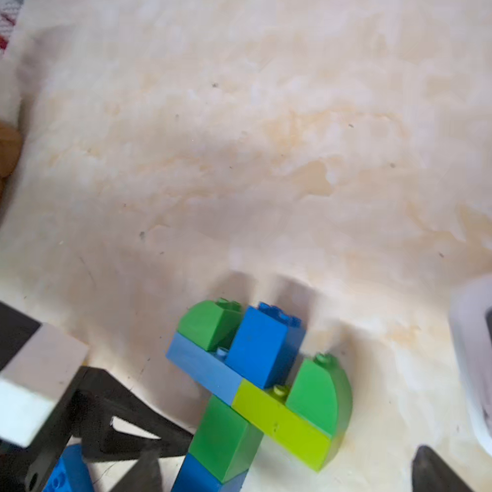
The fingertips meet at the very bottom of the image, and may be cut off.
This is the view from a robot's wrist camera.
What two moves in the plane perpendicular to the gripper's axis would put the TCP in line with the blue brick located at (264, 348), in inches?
It's 0.4 in to the left and 1.4 in down in the gripper's frame.
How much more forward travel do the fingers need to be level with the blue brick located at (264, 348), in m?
0.102 m forward.
